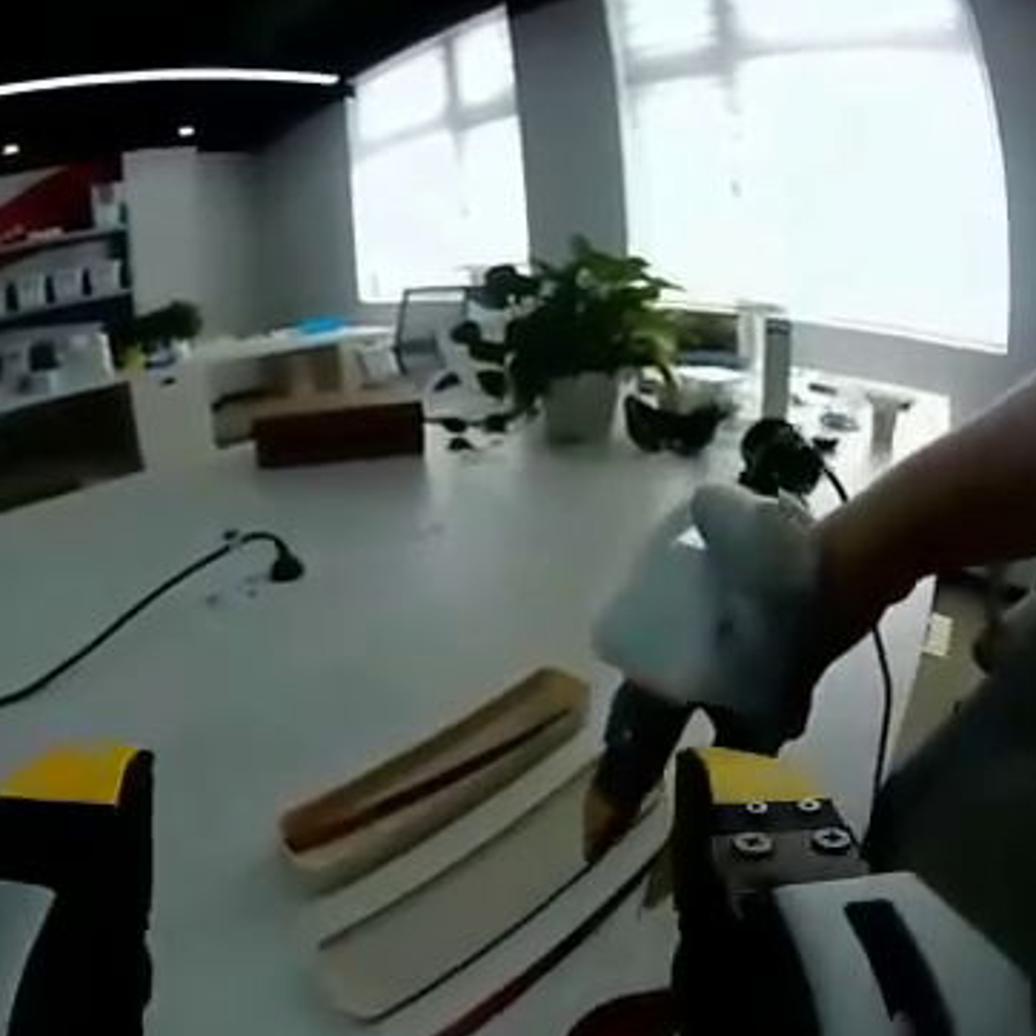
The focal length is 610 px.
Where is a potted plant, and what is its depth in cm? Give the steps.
Pixel: (588, 321)
Endpoints: (459, 340), (671, 340)
Apparent size = 671 - 459 = 212 px
Real size: about 38.2 cm
Depth = focal length * real size / apparent size = 610 * 38.2 / 212 = 109.9 cm
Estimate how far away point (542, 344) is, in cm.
103.0
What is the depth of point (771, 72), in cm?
179.6
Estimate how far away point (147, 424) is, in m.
2.85
